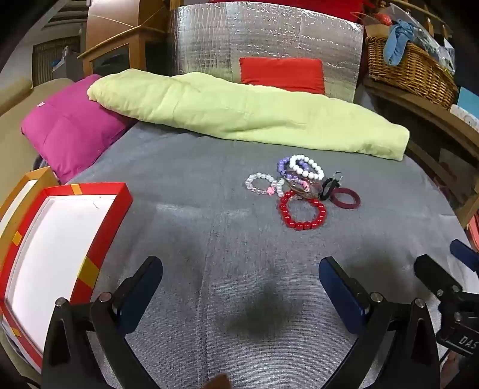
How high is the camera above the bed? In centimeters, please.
16 centimetres.

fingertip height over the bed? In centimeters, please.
4 centimetres.

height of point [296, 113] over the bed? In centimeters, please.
6 centimetres.

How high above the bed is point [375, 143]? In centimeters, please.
4 centimetres.

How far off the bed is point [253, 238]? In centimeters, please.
0 centimetres.

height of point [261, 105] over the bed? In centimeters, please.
7 centimetres.

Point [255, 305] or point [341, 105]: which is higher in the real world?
Point [341, 105].

